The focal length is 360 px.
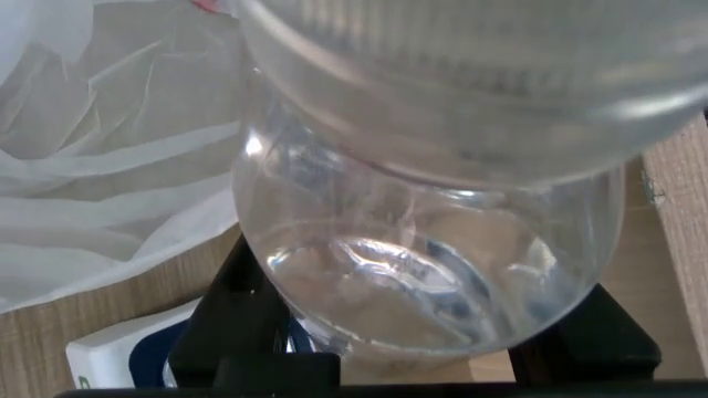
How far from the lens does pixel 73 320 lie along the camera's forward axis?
19.8 centimetres

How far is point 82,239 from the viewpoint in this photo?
18.9 centimetres

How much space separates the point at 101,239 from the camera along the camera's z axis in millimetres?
194

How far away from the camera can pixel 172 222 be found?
209mm

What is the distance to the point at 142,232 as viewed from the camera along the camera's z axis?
206 millimetres

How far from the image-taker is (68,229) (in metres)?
0.187

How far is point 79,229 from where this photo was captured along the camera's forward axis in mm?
189
